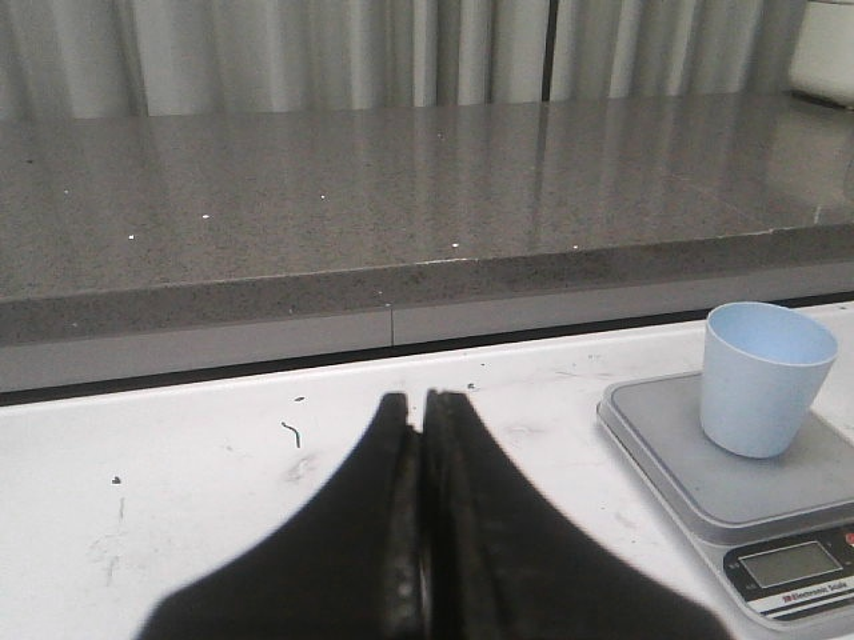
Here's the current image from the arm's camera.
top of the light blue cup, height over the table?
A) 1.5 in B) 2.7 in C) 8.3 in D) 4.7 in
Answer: D
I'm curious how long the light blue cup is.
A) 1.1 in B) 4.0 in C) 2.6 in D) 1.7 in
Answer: B
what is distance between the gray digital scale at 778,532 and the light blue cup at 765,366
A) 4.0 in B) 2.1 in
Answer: A
